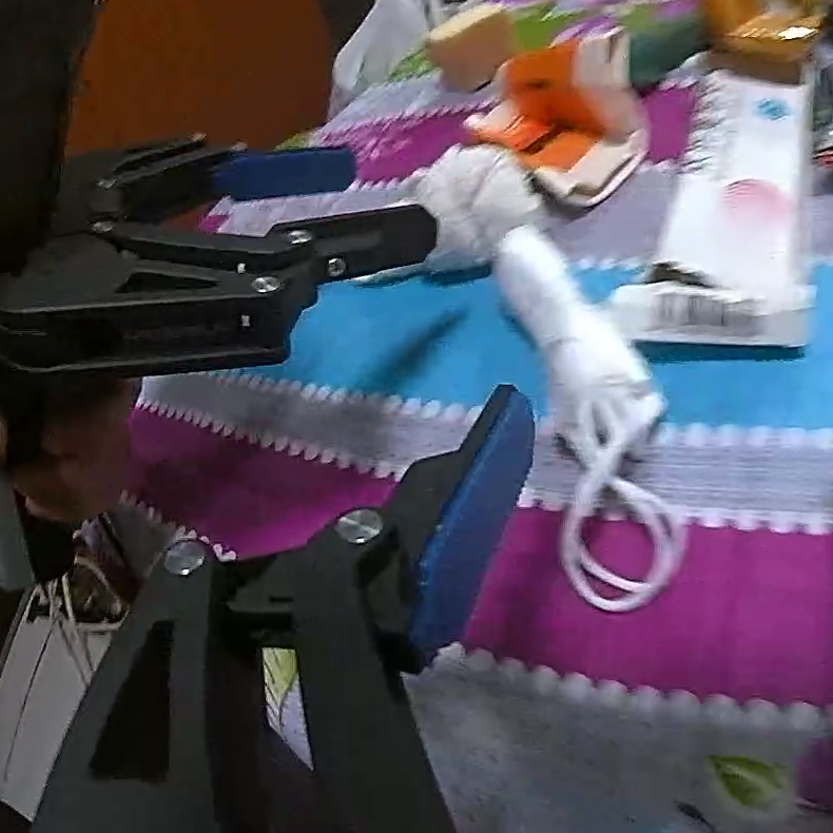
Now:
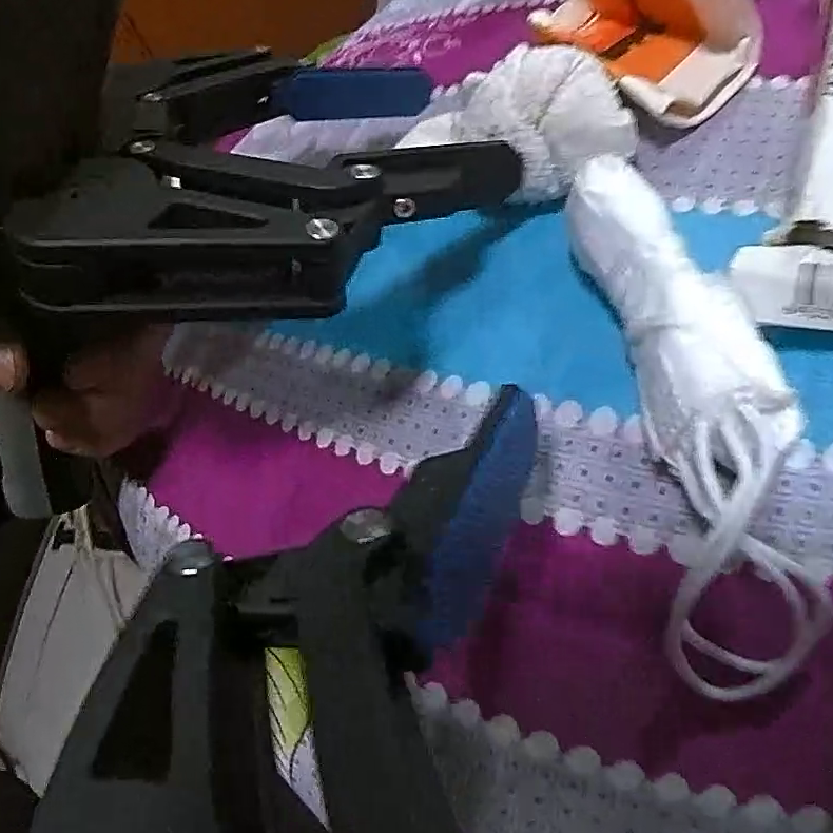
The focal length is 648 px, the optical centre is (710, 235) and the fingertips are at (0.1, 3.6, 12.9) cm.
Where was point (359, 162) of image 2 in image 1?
[293, 229]
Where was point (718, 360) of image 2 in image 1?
[597, 360]
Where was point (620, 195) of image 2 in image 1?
[530, 253]
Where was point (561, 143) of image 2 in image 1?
[488, 224]
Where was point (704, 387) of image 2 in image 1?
[586, 377]
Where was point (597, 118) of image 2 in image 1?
[515, 201]
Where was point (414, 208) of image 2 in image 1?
[344, 266]
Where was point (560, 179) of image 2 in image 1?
[487, 251]
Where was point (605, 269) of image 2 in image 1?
[522, 310]
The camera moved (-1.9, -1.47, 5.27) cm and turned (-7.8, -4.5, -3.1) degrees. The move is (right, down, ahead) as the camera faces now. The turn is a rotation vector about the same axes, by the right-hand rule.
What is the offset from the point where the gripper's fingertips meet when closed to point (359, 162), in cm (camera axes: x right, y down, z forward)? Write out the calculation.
Match in image 1: (293, 229)
Lens distortion: too large to triangulate
Depth ≈ 13.9 cm
Right of the camera ≈ -8.5 cm
Down from the camera ≈ -1.8 cm
Offset = (right, down, depth) - fingertips = (-8.5, -1.8, 13.9) - (0.1, 3.6, 12.9) = (-8.6, -5.4, 1.0) cm
Is that point where the fingertips would close? no
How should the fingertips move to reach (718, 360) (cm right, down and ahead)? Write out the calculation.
Match in image 1: (597, 360)
Lens distortion: small
Corrected for the turn = (597, 360) rotated by (7.8, 4.5, 3.1) degrees = (646, 265)
Disparity in y = 265 - 360 = -95 px
Pixels from centre = 265 - 235 = 30 px
Depth = (focal length × move down - pixels from centre × move ahead) / disparity = (648 × (-1.47) - 30 × 5.27) / (-95) = (-952.56 - 158.1) / (-95) = -1110.66 / (-95) = 11.7 cm
Right of the camera = (x - centre x) × depth / focal length = (718 - 710) × 11.7 / 648 = 0.1 cm
Down from the camera = (y - centre y) × depth / focal length = (360 - 235) × 11.7 / 648 = 2.3 cm
Offset = (right, down, depth) - fingertips = (0.1, 2.3, 11.7) - (0.1, 3.6, 12.9) = (0.0, -1.3, -1.2) cm
Is that point where the fingertips would close? maybe
